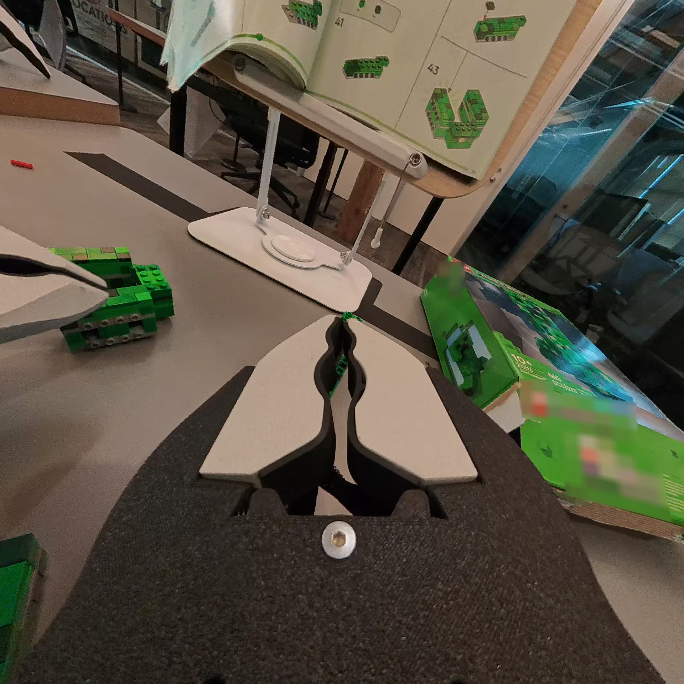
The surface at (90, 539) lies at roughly 4.9 inches from the camera.
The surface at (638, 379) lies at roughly 30.2 inches from the camera.
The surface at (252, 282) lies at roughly 12.4 inches from the camera.
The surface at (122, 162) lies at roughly 15.8 inches from the camera.
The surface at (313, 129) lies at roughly 11.7 inches from the camera.
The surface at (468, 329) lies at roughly 12.3 inches from the camera.
